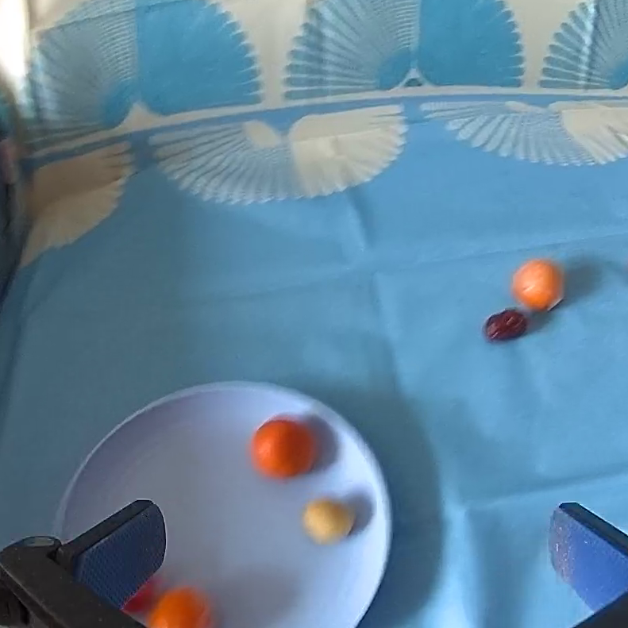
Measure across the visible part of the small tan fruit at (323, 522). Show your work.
Real size ≈ 2.9 cm
Opposite edges: (302, 522), (355, 522)
Size in pixels = 355 − 302 = 53 px
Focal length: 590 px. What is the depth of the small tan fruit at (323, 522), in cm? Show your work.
Distance = focal length × real size / size in pixels = 590 × 2.9 / 53 = 32.3 cm
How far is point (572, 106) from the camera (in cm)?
61.4
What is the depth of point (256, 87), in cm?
57.4
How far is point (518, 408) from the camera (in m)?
0.378
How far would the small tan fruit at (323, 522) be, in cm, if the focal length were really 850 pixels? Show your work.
Distance = focal length × real size / size in pixels = 850 × 2.9 / 53 = 46.5 cm
